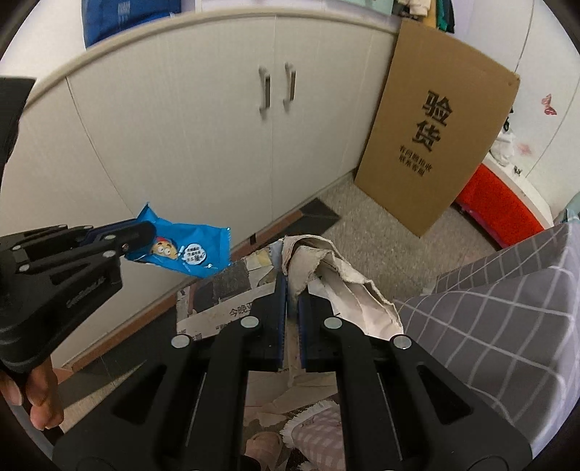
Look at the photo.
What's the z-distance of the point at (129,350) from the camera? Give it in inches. 21.9
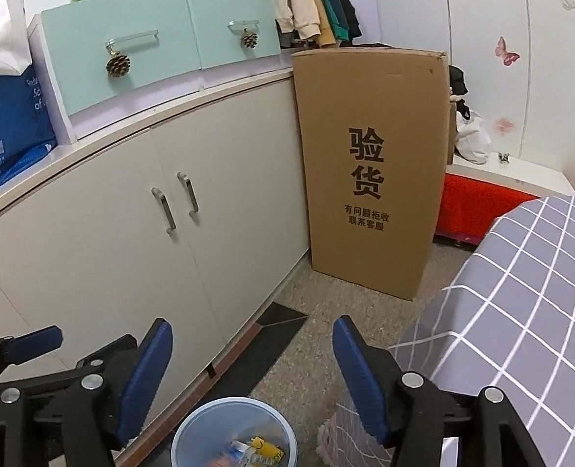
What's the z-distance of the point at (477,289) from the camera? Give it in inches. 6.6
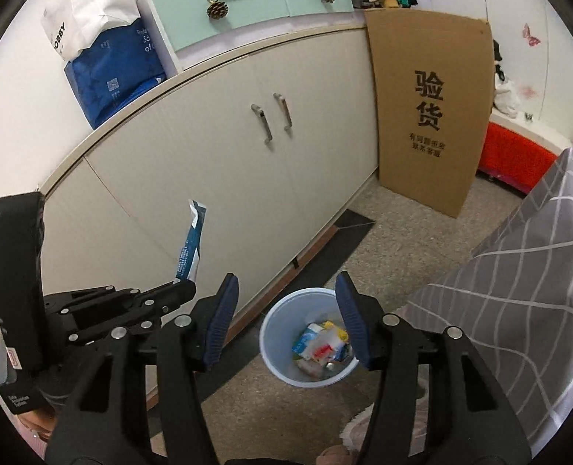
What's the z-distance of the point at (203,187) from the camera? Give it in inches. 17.8
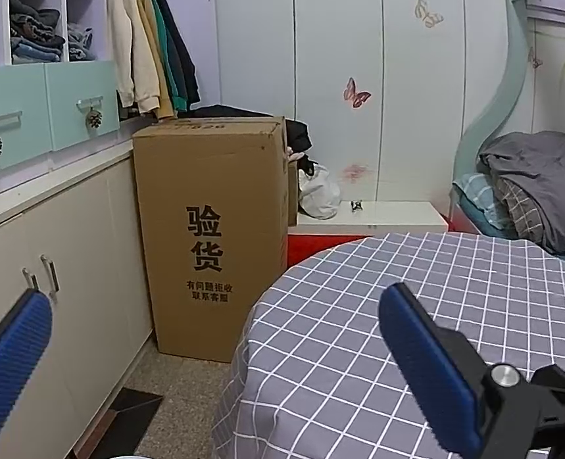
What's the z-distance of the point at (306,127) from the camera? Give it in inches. 66.6
